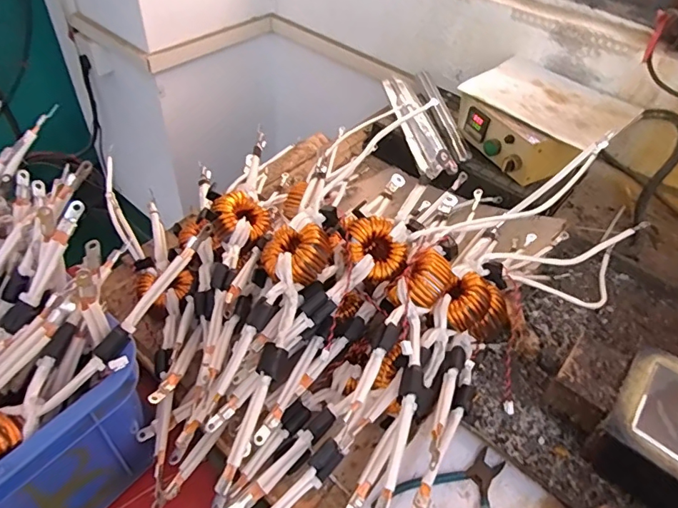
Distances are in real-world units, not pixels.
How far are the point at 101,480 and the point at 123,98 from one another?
112.2 cm

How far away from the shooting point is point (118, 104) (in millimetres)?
1383

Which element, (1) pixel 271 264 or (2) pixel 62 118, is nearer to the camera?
(1) pixel 271 264

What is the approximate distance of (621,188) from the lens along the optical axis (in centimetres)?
88.4

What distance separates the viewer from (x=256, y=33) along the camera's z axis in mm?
1242

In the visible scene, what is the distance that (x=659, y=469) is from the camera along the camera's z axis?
0.46 metres

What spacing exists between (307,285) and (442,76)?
71.2cm

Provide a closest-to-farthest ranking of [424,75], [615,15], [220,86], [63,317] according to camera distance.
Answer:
[63,317]
[615,15]
[424,75]
[220,86]

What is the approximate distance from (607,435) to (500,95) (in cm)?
56.7

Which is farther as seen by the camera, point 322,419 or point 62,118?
point 62,118

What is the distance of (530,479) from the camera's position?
1.708 feet

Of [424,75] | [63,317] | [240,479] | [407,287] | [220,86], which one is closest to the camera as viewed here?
[63,317]

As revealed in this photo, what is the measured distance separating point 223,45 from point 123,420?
99.8 centimetres

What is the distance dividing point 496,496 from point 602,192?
0.62m

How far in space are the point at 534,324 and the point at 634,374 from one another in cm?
15.2

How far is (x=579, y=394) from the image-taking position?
0.52 metres

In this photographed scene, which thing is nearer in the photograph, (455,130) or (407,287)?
(407,287)

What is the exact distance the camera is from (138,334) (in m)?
0.64

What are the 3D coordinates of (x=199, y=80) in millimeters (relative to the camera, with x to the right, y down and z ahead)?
(-359, -448, 1214)

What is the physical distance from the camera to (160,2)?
1052mm

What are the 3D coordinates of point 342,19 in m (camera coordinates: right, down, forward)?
(0.009, -0.601, 1.196)

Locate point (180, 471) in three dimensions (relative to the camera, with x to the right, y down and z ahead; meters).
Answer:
(-0.168, 0.230, 0.517)

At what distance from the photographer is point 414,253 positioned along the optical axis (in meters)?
0.58
